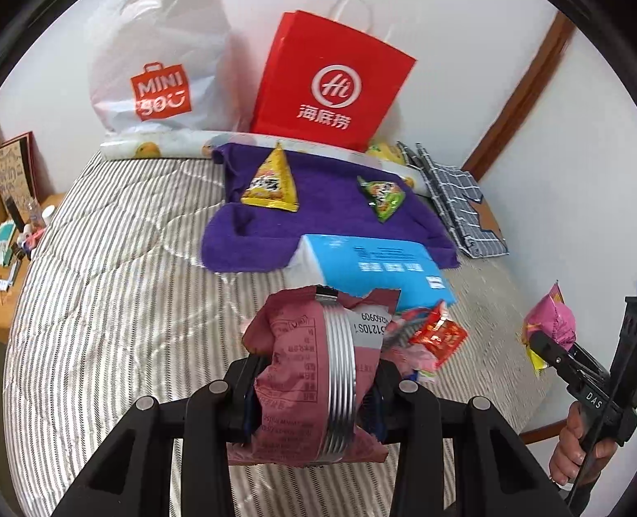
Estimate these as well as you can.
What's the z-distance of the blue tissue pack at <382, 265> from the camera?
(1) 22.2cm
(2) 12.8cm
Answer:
(1) 22.2cm
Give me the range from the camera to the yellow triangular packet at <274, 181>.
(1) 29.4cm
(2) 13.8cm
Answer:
(1) 29.4cm
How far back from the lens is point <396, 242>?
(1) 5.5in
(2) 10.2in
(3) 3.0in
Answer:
(2) 10.2in
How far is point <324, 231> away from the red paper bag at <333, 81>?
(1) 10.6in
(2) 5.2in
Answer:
(1) 10.6in
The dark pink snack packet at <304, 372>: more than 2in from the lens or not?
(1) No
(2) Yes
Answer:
(2) Yes
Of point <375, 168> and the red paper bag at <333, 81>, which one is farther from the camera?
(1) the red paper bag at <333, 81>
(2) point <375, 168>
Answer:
(2) point <375, 168>
